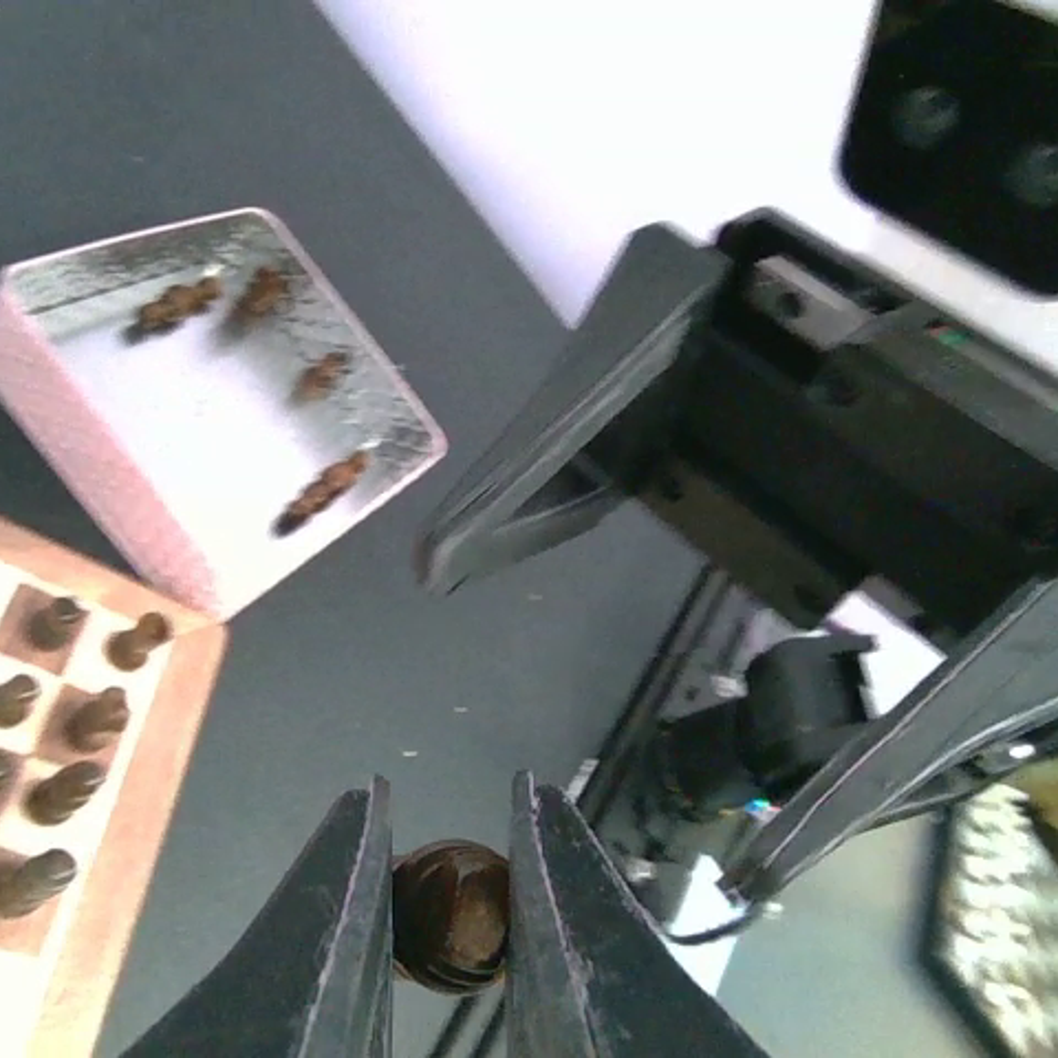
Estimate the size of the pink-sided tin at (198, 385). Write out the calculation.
Physical span ≈ 18.2 cm
Edge pixels: (88, 245), (323, 545)
Span in the image = √((323 - 88)² + (545 - 245)²) = 381 px
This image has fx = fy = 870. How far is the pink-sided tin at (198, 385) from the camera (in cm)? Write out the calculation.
Distance = focal length × physical span / span in the image = 870 × 18.2 / 381 = 41.6 cm
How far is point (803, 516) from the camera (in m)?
0.18
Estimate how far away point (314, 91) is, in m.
0.65
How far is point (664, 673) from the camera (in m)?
0.60
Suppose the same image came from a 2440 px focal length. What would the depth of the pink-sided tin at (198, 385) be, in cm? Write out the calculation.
Distance = focal length × physical span / span in the image = 2440 × 18.2 / 381 = 116.6 cm
